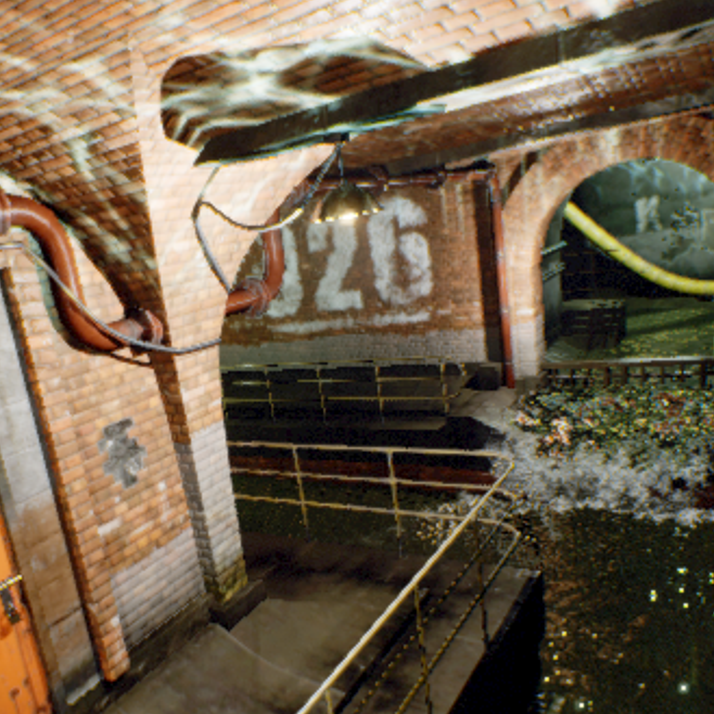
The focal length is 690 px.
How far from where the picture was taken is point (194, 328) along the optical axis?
18.8ft

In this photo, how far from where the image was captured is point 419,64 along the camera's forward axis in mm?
3788

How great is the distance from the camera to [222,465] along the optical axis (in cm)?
618

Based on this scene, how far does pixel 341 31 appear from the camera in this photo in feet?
11.0

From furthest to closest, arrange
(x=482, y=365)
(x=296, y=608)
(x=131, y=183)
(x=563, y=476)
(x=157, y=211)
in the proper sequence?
(x=482, y=365)
(x=563, y=476)
(x=296, y=608)
(x=157, y=211)
(x=131, y=183)

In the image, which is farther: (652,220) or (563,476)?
(652,220)

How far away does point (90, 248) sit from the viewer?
5146 millimetres

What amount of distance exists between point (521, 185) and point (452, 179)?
236cm

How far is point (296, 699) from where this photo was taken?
5.41m

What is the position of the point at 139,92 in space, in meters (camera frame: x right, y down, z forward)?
(-1.15, -1.36, 3.63)

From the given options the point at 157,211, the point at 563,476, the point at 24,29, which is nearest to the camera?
the point at 24,29

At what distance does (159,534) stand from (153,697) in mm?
1315

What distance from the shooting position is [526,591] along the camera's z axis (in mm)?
7065

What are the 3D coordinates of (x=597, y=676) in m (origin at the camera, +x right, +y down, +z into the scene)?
(4.02, 5.53, 12.32)

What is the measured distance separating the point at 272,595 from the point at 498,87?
5.04m

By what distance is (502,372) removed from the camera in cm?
1423

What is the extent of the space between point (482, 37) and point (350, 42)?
2.03 ft

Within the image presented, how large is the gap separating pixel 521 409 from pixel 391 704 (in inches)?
335

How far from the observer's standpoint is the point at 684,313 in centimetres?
2076

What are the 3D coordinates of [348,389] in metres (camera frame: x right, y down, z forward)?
(-0.30, 0.78, 15.60)

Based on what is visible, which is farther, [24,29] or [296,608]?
[296,608]

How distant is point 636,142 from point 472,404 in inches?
196

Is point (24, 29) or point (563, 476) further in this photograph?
point (563, 476)
